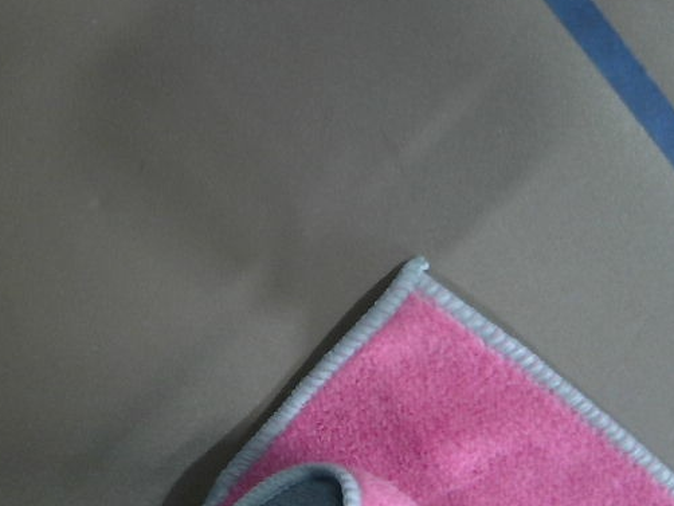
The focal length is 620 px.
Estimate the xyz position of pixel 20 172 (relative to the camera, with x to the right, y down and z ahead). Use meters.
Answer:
(-0.091, -0.023, 0.174)

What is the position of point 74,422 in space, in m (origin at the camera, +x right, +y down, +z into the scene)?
(-0.082, 0.053, 0.193)

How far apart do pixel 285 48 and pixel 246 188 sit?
41 millimetres

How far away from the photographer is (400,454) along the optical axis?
20.2 centimetres

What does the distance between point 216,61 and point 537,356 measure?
0.433 feet

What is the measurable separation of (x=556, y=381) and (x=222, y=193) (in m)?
0.119

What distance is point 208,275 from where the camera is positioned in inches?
7.30

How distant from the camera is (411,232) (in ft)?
0.616

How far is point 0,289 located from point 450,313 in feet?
0.442

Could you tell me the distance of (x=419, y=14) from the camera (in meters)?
0.172

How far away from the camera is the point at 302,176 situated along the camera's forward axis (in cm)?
18.0

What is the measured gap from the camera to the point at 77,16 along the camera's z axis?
0.165m

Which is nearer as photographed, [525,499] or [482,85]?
[482,85]

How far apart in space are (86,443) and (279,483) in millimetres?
63

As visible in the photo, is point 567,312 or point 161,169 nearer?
point 161,169

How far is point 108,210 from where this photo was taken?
0.178 m

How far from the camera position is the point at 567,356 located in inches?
7.90

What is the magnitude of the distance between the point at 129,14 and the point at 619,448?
19.9cm

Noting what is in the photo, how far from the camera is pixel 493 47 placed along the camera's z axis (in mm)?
176

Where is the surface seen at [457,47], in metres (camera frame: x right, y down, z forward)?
(0.034, -0.058, 0.175)
